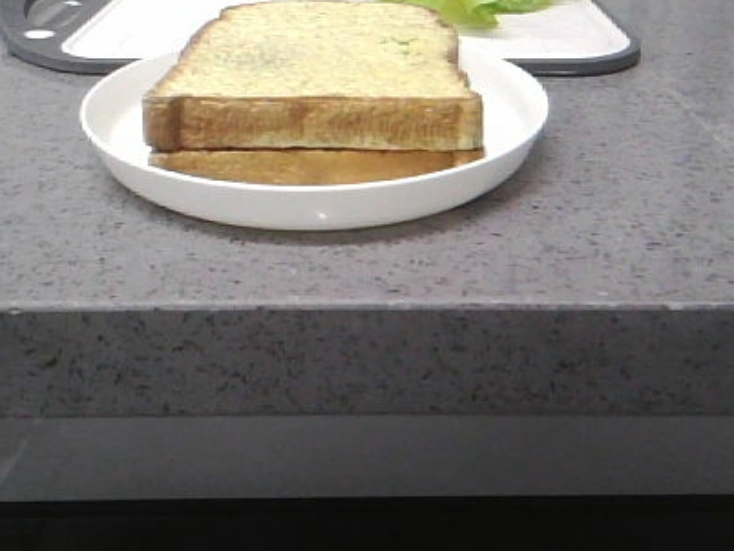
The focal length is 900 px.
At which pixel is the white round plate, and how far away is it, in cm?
(112, 99), 37.7 cm
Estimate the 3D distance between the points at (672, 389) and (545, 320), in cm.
4.7
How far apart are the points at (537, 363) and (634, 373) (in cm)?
2.9
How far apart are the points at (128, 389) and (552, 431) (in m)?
0.140
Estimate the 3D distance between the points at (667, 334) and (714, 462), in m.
0.075
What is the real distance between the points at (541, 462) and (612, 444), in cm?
2.5
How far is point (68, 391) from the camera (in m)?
0.269
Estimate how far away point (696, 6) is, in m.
0.866
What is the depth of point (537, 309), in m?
0.260
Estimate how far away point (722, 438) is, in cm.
30.3
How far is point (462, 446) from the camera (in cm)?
30.4
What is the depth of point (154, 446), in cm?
30.2
